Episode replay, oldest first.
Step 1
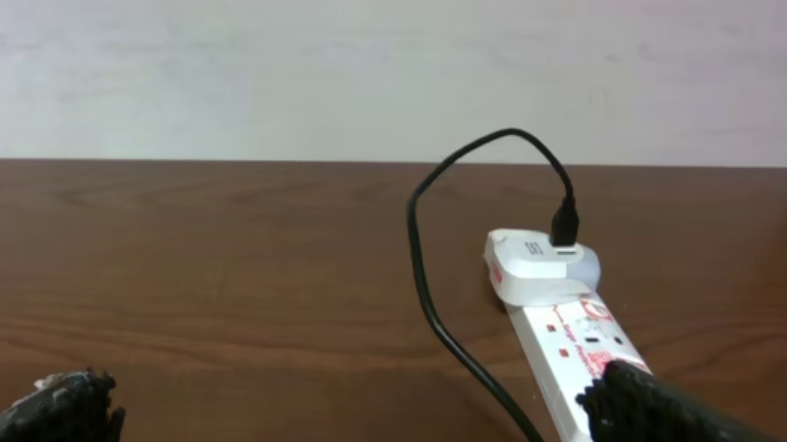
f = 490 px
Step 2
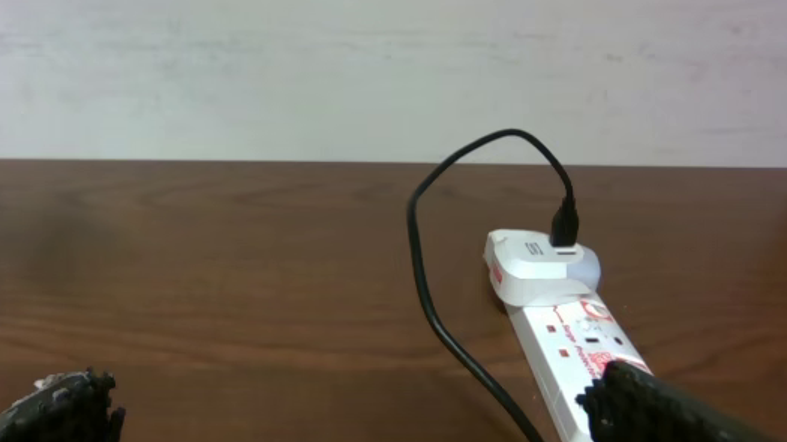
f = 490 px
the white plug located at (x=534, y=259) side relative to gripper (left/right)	right
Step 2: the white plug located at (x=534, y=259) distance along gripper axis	8.9 inches
